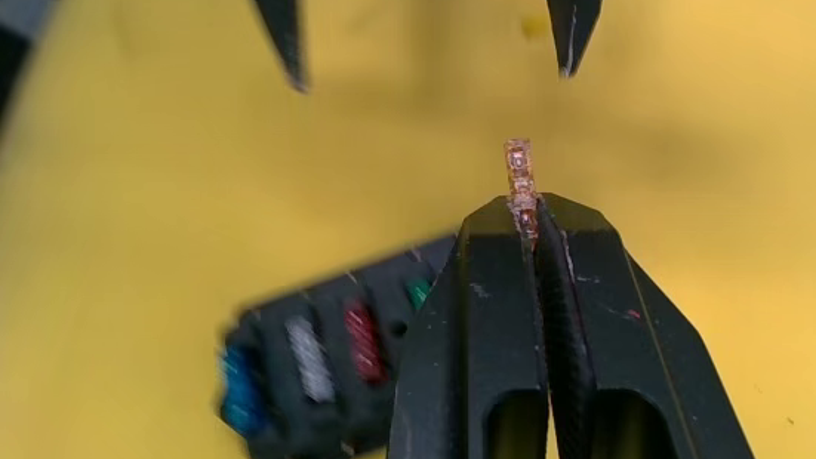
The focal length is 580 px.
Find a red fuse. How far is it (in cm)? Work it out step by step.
Location: (366, 353)
Edge pixels: (354, 302), (373, 384)
Span in the image = √((373 − 354)² + (384 − 302)²) = 84 px
Physical span ≈ 2.0 cm
Distance from the camera = focal length × physical span / span in the image = 580 × 2.0 / 84 = 13.8 cm
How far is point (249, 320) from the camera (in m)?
0.147
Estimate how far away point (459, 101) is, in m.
0.197
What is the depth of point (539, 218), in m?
0.088
